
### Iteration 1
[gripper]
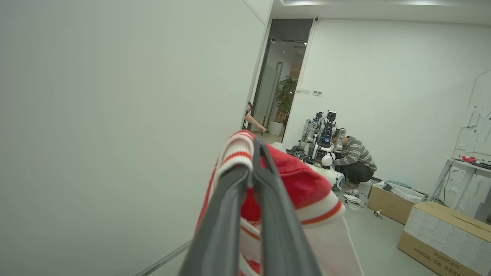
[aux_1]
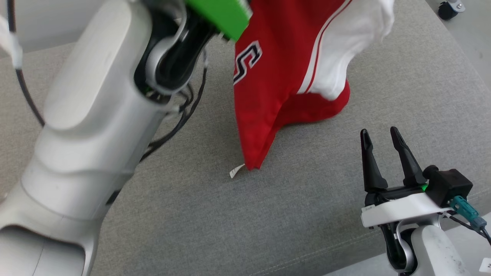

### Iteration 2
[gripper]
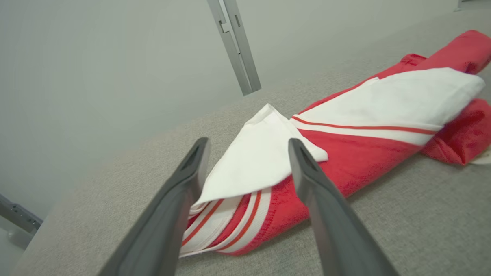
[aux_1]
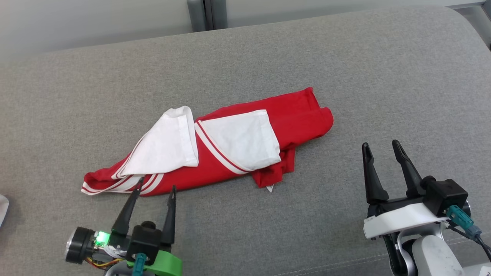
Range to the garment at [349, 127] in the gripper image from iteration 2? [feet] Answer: ~0.6 feet.
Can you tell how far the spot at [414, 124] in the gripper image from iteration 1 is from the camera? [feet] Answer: ~9.7 feet.
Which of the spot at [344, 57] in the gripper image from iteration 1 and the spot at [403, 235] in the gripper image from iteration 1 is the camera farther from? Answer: The spot at [344, 57] in the gripper image from iteration 1.
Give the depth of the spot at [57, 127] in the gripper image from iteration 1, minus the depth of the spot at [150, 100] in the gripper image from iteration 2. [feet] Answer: -0.8 feet.
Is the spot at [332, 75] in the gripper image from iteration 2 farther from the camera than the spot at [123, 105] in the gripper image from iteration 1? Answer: Nope.
